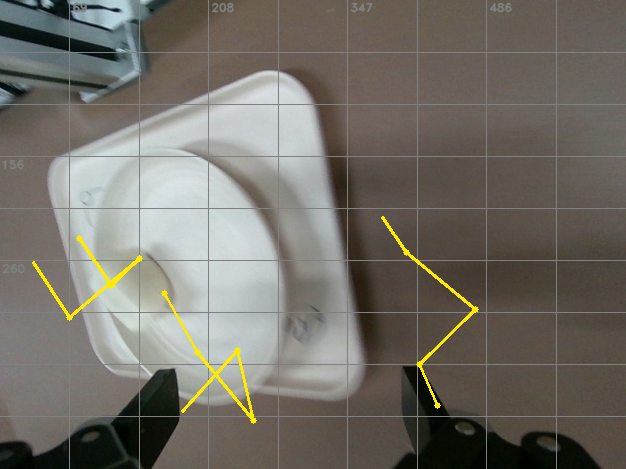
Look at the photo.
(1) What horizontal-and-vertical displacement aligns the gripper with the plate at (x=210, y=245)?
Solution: 7.2 cm left, 3.6 cm up
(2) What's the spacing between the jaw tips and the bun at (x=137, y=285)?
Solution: 19.6 cm
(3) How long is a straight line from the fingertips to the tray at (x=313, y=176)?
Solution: 13.3 cm
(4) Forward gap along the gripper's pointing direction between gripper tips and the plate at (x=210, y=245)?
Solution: 14.5 cm
